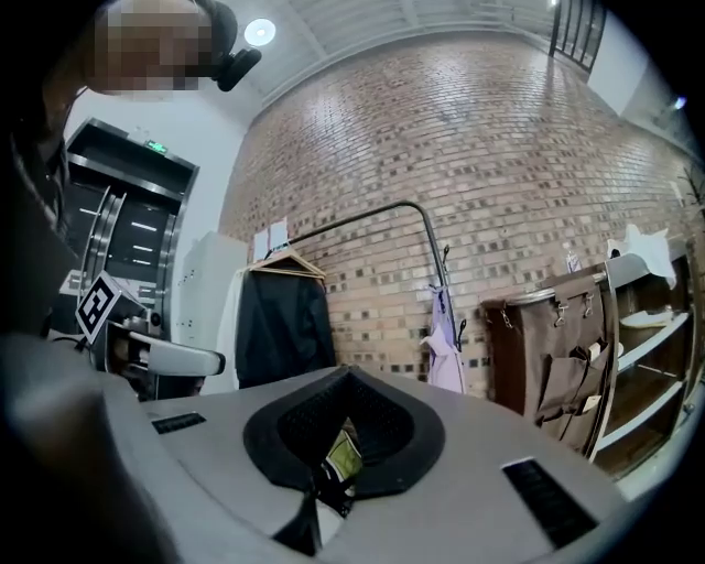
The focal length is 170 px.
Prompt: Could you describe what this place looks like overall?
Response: It is an indoor room with a high ceiling and a large brick wall, seen through a fisheye lens. Clothes hang on a metal rack, with a pocketed fabric organiser and open shelving to the right. A person leans in at the upper left, near a dark-framed glass doorway.

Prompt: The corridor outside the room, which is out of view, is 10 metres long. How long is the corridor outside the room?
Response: 10 metres

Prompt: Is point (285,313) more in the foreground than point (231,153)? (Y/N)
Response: Y

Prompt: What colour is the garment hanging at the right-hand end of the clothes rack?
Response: Light purple

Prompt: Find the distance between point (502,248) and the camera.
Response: Roughly 0.666 metres from the viewpoint.

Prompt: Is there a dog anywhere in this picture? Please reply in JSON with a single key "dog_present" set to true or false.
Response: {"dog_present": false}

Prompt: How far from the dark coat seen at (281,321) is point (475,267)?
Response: I get 1.015 metres.

